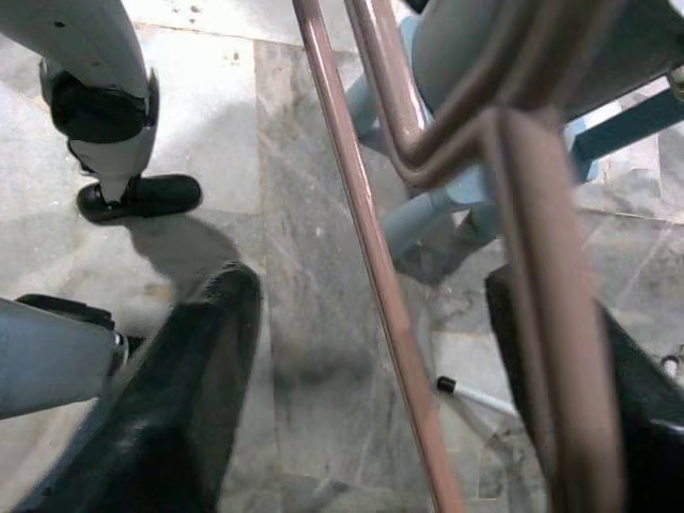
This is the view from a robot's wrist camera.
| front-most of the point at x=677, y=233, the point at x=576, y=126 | point at x=576, y=126 |
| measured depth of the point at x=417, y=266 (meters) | 0.853 |
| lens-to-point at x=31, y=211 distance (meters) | 0.682 |
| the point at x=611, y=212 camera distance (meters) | 1.020 |
